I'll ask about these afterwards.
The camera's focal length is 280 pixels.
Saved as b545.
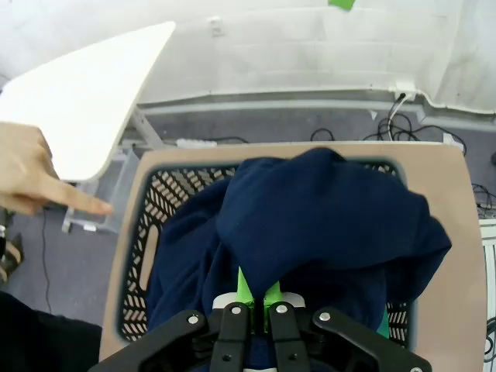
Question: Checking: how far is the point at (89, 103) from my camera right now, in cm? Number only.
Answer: 66.3

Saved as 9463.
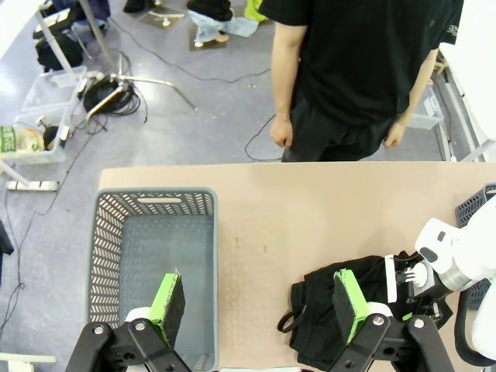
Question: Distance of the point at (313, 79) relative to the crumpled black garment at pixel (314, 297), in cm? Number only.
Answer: 49.9

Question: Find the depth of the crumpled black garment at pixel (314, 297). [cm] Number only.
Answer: 47.7

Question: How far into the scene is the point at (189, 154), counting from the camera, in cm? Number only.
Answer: 158.8

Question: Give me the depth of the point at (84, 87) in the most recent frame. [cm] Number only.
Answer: 171.1

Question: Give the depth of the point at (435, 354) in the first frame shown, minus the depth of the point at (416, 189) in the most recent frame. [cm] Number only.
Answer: -33.5

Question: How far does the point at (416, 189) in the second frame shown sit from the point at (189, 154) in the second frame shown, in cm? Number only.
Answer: 125.5

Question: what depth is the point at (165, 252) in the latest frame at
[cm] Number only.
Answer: 53.8

